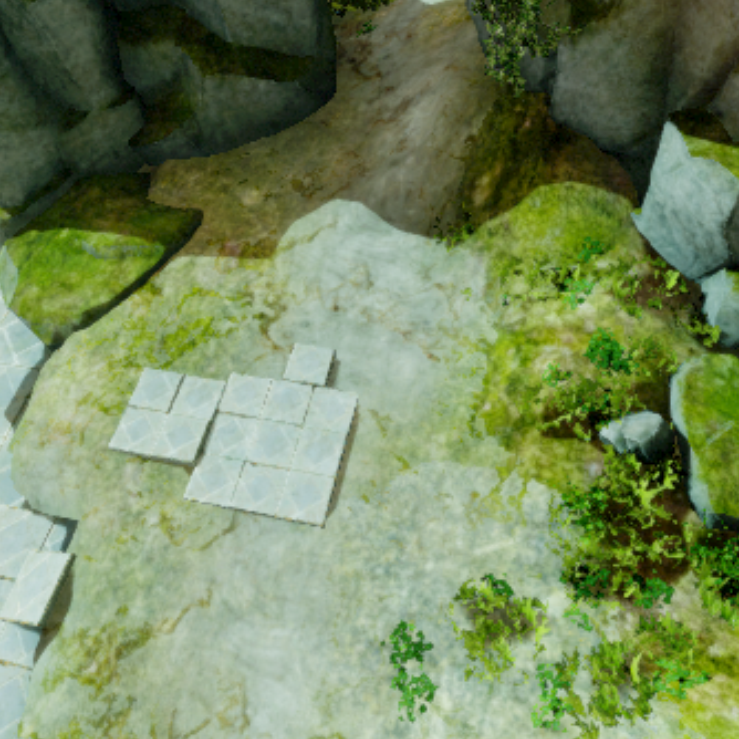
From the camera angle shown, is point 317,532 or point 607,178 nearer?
point 317,532

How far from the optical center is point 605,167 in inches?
493

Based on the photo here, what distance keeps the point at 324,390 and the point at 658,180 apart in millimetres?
6725

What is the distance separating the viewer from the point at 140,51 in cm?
1533

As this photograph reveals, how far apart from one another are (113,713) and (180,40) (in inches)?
515

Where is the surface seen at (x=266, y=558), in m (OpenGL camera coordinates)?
(-1.59, -2.89, -11.45)

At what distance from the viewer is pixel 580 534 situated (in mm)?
10817

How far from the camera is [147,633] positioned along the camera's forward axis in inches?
436

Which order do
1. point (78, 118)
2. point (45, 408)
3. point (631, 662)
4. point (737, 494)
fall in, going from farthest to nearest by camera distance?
1. point (78, 118)
2. point (45, 408)
3. point (737, 494)
4. point (631, 662)

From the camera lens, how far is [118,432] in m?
12.5

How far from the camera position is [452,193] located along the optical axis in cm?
1411

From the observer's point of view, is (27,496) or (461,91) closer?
(27,496)

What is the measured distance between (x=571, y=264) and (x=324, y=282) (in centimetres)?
480

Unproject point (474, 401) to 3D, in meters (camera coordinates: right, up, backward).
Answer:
(1.83, -0.50, -12.32)

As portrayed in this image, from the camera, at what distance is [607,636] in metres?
9.83

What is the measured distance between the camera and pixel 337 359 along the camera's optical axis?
43.3 feet

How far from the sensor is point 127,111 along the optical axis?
15.7m

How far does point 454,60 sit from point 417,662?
11.6 meters

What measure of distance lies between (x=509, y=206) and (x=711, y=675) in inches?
321

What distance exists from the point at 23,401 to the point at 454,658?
30.7 feet

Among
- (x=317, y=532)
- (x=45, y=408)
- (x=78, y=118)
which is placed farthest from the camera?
(x=78, y=118)

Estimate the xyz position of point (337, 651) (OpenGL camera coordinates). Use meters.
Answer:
(-0.45, -3.98, -10.66)
